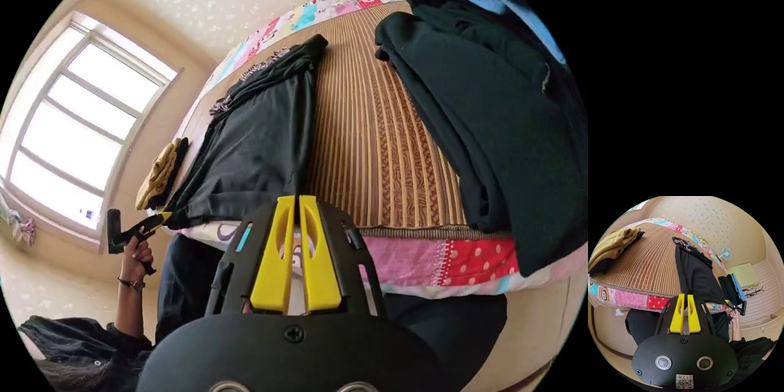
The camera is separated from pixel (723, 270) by 44.2 inches.
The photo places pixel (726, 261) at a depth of 61.6 inches.
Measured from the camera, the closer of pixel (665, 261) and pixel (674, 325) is pixel (674, 325).
